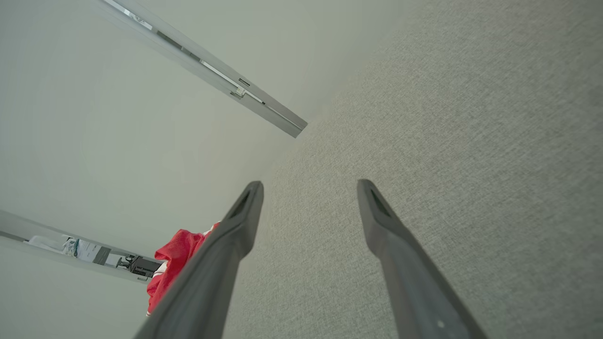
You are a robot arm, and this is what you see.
Range to the point at column 512, row 278? Somewhere near 0.122 metres.
What is the depth separation between the point at column 501, row 84 and the point at column 121, row 313, the farther of the two? The point at column 121, row 313 sits 0.672 metres further back.
If I'm looking through this camera, how far away is the point at column 481, row 243? That's 0.140 metres.
What's the distance between the point at column 362, row 273 and the point at column 121, row 313? Somewhere around 1.076 metres.
From where this photo was taken, how far away is the point at column 362, row 273? Maybe 0.194 metres.
Let me know the depth of the point at column 150, row 51. Roughly 0.652 metres from the viewpoint.
